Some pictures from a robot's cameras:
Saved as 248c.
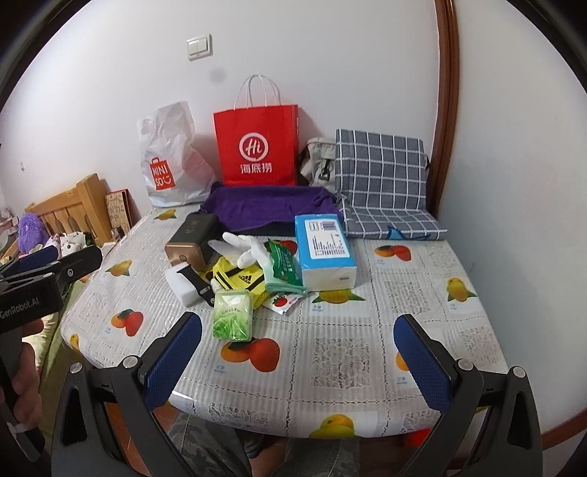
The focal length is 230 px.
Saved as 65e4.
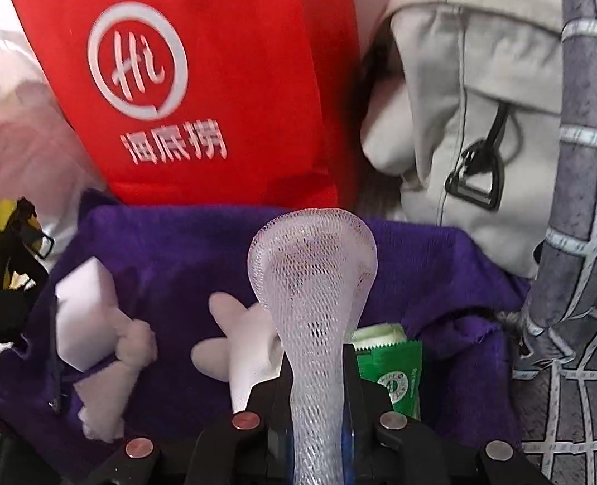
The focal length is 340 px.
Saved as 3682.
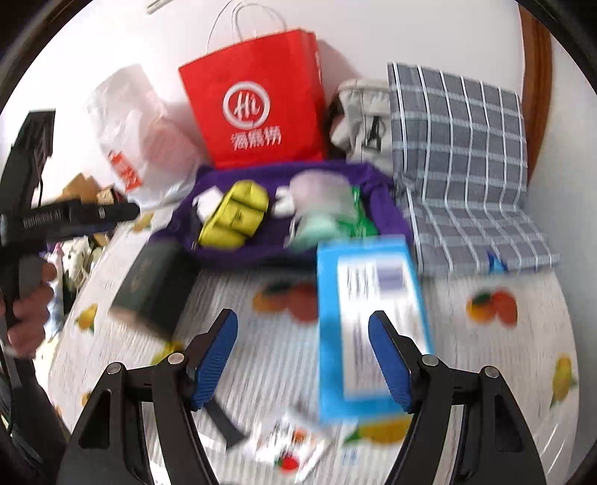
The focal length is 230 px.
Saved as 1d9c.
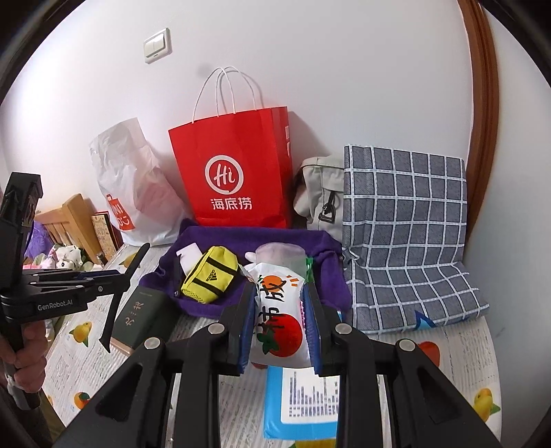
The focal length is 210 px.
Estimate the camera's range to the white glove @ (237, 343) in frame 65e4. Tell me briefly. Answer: I'd say 15.8 centimeters.
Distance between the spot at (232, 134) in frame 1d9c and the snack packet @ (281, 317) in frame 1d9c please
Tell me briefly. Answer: The distance is about 34.4 centimeters.
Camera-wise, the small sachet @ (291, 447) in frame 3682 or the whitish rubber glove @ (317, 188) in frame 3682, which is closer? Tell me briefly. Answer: Looks like the small sachet.
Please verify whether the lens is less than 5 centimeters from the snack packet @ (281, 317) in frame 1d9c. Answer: nope
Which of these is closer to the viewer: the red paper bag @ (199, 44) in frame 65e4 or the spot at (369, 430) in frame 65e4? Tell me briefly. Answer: Going with the spot at (369, 430) in frame 65e4.
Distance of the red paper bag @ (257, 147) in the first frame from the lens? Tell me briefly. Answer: Estimated at 58.9 centimeters.
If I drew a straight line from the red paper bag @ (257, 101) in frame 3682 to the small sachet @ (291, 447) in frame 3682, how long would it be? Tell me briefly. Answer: Looks like 45.3 centimeters.
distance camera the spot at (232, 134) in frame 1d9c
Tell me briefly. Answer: It's roughly 35.2 centimeters from the lens.
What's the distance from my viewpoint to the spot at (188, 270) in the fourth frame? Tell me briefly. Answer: That's 37.2 centimeters.
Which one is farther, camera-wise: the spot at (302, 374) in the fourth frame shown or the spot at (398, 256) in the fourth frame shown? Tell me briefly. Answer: That would be the spot at (398, 256) in the fourth frame shown.
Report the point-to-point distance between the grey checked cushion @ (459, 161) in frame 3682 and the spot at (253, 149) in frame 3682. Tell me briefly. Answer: Estimated: 35.0 centimeters.
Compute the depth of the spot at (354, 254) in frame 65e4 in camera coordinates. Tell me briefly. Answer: The camera is 12.2 centimeters from the spot at (354, 254) in frame 65e4.
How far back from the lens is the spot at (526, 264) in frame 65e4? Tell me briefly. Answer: 17.8 centimeters or so.
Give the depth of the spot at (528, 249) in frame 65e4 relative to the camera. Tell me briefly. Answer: Estimated at 17.2 centimeters.
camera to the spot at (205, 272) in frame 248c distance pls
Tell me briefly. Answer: It's 42.1 centimeters away.
